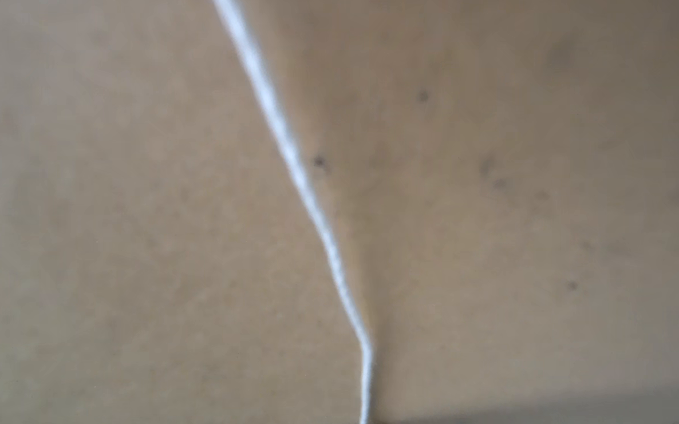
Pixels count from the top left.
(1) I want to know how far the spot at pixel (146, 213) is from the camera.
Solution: Maybe 48 millimeters.
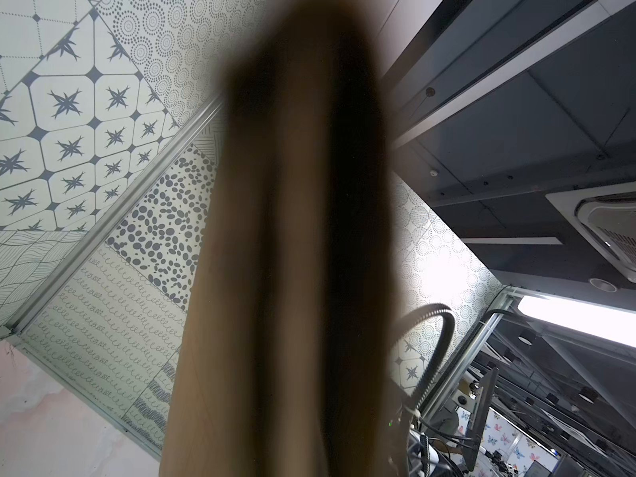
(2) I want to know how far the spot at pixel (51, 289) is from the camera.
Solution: Maybe 617 millimeters.
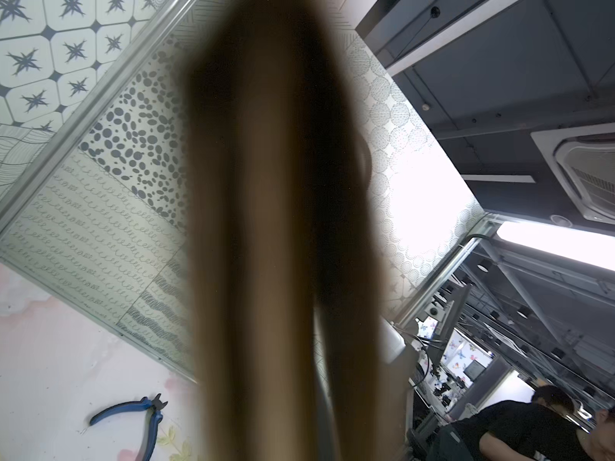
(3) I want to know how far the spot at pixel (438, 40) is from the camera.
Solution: Maybe 1851 millimeters.
